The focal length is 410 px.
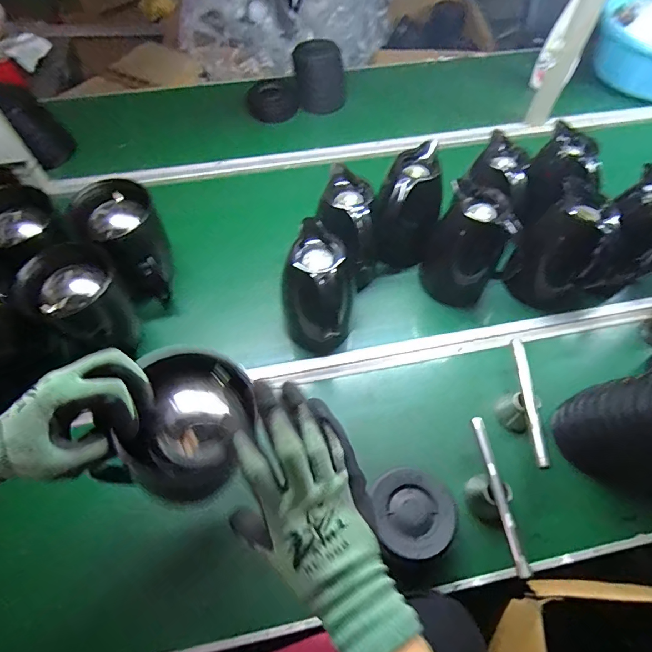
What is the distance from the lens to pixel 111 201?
2.233 ft

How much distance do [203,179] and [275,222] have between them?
0.190 metres

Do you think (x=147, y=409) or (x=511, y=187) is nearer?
(x=147, y=409)

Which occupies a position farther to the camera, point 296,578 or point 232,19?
point 232,19

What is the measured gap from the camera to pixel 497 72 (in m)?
1.165

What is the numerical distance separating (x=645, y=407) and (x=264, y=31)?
5.602 feet

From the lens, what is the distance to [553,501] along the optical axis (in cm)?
61.2

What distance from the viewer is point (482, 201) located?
0.666 metres

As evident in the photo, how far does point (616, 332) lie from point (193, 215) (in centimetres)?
88.1

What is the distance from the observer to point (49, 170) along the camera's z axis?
96.4cm

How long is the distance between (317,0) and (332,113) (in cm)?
63.7

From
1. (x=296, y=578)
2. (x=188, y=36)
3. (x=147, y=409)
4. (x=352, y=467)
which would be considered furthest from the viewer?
(x=188, y=36)

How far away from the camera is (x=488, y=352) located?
732mm

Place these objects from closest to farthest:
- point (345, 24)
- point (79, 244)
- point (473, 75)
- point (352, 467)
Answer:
point (352, 467), point (79, 244), point (473, 75), point (345, 24)

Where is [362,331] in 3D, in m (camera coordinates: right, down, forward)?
(0.072, 0.011, 0.799)

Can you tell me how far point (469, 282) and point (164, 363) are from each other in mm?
545

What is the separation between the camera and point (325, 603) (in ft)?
0.945

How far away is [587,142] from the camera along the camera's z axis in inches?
28.82

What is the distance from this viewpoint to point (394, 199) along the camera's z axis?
67.9 cm

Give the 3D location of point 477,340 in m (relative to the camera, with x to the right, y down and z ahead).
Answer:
(0.274, 0.026, 0.740)

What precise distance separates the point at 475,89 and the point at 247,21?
91.4 cm

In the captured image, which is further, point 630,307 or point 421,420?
point 630,307

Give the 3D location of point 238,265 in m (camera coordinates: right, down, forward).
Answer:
(-0.200, -0.137, 0.934)
